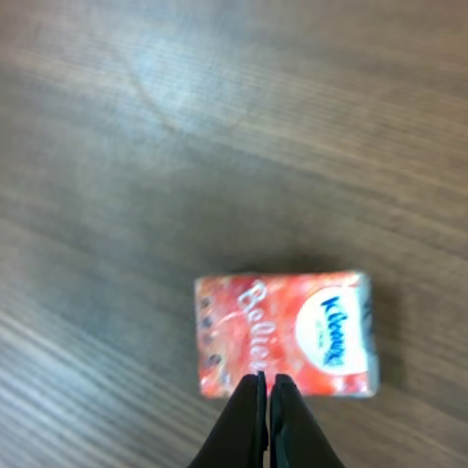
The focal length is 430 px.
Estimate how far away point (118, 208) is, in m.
0.230
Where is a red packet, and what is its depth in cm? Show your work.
Location: (284, 323)
Edges: (197, 339), (370, 333)
Apparent size = √((370 − 197)² + (339 − 333)²) = 173 px
Actual size ≈ 7.2 cm
Depth = focal length × actual size / apparent size = 430 × 7.2 / 173 = 17.9 cm
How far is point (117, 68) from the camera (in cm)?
23.5
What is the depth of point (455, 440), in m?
0.182
